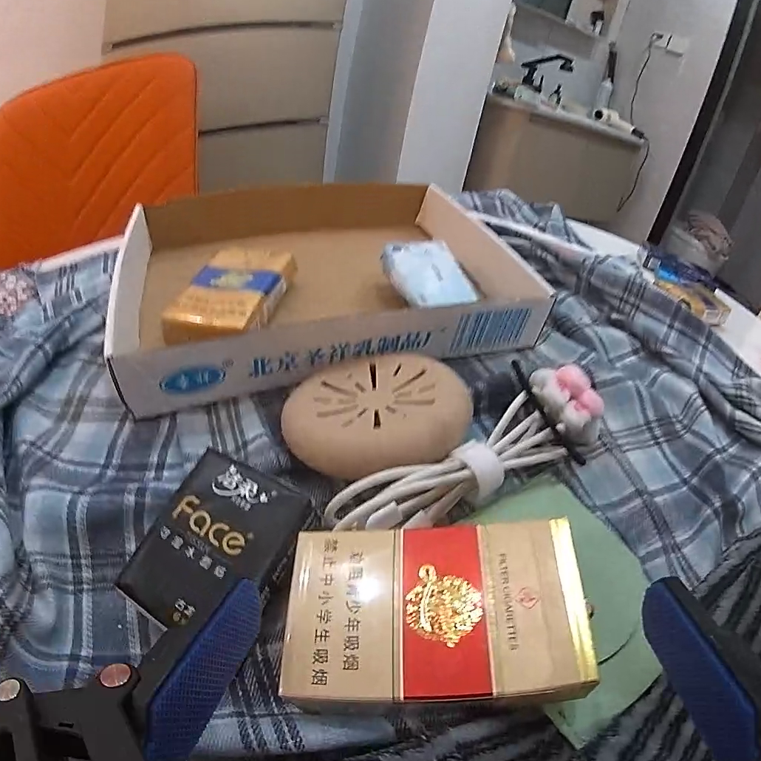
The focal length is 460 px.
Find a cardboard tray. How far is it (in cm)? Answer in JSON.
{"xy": [333, 284], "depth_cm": 28.3}
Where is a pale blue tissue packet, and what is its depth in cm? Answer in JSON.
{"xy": [432, 275], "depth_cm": 25.8}
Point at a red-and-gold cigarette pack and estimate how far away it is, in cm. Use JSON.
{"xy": [439, 612], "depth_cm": 12.3}
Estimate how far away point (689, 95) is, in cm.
128.3
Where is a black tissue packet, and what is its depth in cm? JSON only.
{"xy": [214, 538], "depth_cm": 13.2}
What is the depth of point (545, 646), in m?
0.115
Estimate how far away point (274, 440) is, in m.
0.184
